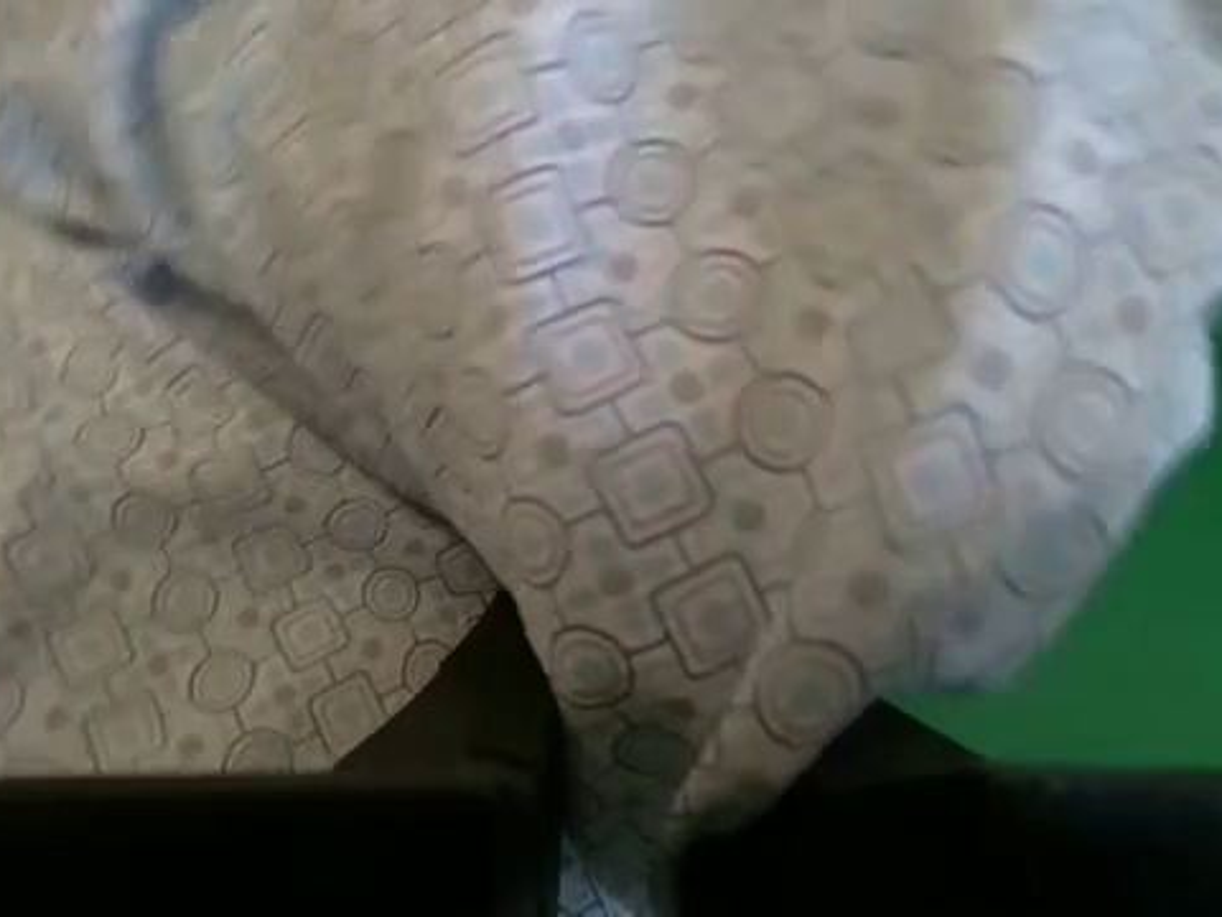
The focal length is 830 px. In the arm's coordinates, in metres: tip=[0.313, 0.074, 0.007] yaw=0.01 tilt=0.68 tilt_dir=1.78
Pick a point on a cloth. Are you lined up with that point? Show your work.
Cloth: pixel (675, 322)
Going straight down, the gripper lands at: (619, 602)
Gap right in the image ≈ 0.008 m
Gap up in the image ≈ 0.020 m
Image right, in the arm's axes = (cos(yaw), sin(yaw)) = (cos(0.01), sin(0.01)) = (1.000, 0.010)
Image up, in the arm's axes = (-sin(yaw), cos(yaw)) = (-0.010, 1.000)
Move = gap right · image right + gap up · image up = 0.008 · (1.000, 0.010) + 0.020 · (-0.010, 1.000) = (0.008, 0.020) m
New position = tip + move = (0.313, 0.074) + (0.008, 0.020) = (0.321, 0.094) m
Distance to move = √(0.008² + 0.020²) = 0.022 m
Lined up (within 0.02 m)? 0.022 ≥ 0.02, so no
